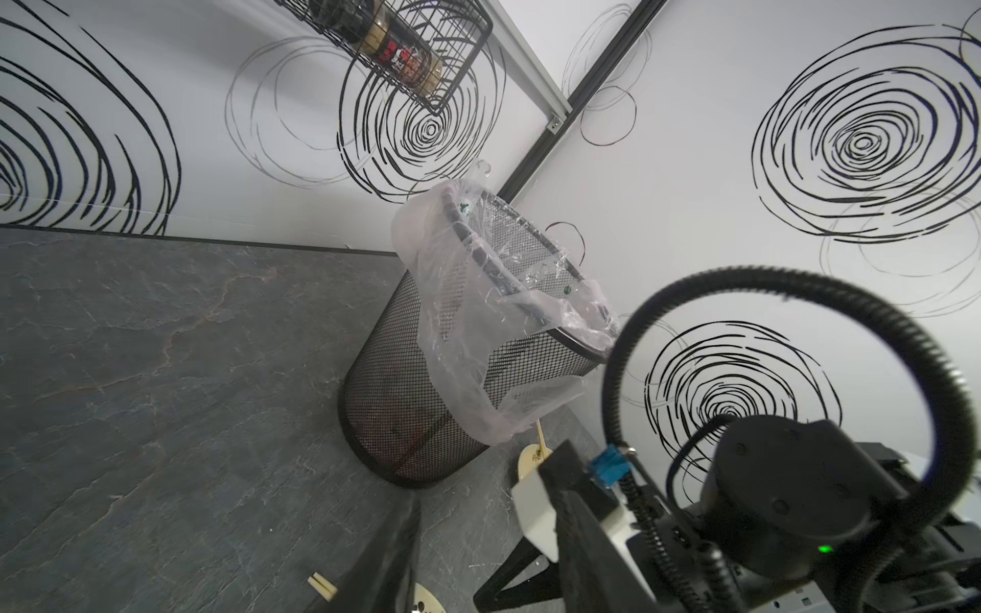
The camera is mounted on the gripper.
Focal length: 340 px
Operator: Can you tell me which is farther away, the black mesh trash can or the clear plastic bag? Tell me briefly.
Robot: The black mesh trash can is further away.
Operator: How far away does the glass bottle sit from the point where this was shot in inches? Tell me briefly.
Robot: Somewhere near 9.8 inches.
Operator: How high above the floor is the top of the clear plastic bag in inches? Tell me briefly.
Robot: It reaches 11.2 inches.
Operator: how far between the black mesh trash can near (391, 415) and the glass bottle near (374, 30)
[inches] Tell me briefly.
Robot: I get 12.1 inches.
